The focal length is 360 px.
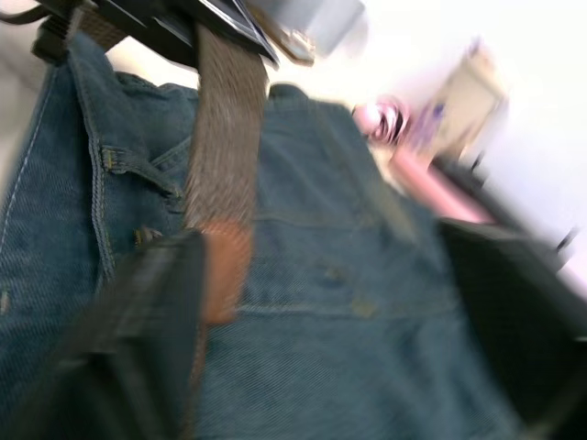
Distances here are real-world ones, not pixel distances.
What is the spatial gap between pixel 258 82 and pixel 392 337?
0.580ft

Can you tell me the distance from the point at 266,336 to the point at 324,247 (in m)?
0.103

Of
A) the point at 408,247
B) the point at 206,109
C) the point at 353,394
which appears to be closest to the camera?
the point at 206,109

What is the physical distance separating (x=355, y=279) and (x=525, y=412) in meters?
0.189

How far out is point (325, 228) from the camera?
28.2 centimetres

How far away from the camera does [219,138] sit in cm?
14.5

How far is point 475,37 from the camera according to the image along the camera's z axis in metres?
0.591

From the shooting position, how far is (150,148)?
0.711 feet

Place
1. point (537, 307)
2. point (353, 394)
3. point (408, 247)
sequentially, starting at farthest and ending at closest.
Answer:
point (408, 247)
point (353, 394)
point (537, 307)

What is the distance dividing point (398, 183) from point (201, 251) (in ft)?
1.505

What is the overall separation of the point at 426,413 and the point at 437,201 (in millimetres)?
332

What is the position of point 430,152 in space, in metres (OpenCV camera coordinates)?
(0.220, -0.103, 0.580)

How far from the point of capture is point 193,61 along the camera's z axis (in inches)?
6.48

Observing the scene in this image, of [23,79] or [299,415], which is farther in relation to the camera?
[23,79]

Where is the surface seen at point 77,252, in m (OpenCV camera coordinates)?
(-0.084, 0.014, 0.139)

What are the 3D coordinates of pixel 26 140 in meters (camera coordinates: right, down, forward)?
(-0.122, -0.035, 0.164)

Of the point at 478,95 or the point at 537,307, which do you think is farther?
the point at 478,95

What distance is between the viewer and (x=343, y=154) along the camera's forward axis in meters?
0.376

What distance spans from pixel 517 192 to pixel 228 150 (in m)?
0.530

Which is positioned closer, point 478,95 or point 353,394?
point 353,394

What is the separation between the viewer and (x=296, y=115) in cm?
36.9

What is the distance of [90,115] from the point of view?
0.179m

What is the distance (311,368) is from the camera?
177mm
